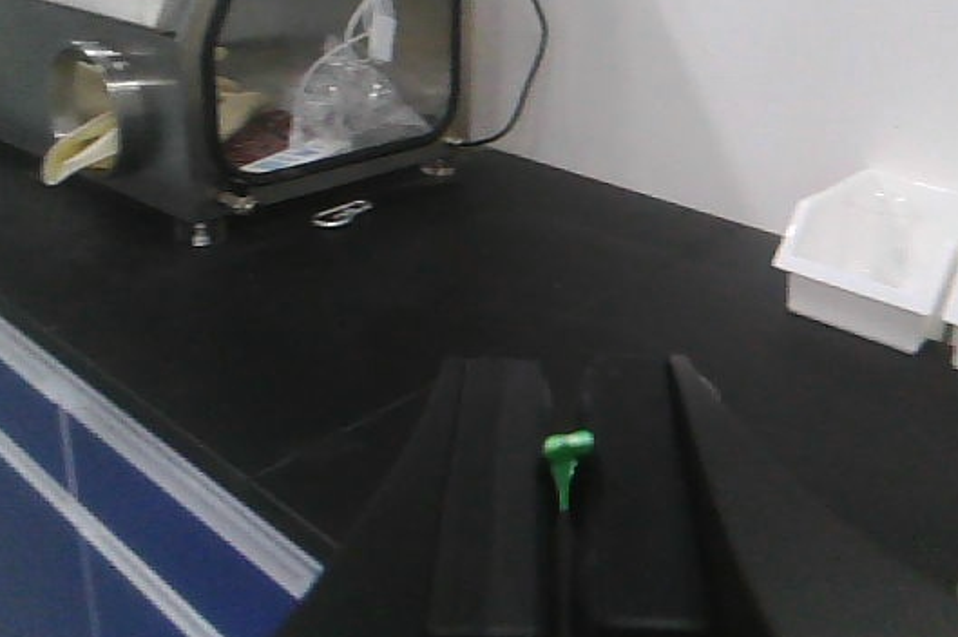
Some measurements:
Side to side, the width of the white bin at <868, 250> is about 15 centimeters.
